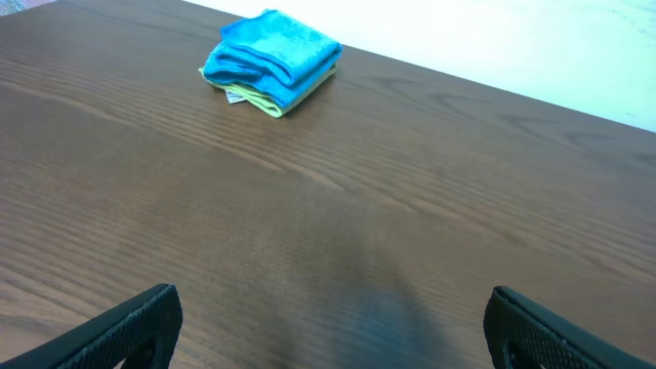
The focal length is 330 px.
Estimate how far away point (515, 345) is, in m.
0.081
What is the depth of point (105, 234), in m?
0.246
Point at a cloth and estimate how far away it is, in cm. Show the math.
Pixel: (274, 55)
Opposite edges: (223, 36), (316, 80)
Apparent size = √((316 − 223)² + (80 − 36)²) = 103 px
Real size ≈ 11.4 cm
Depth = focal length × real size / apparent size = 330 × 11.4 / 103 = 36.5 cm
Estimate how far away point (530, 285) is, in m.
0.281
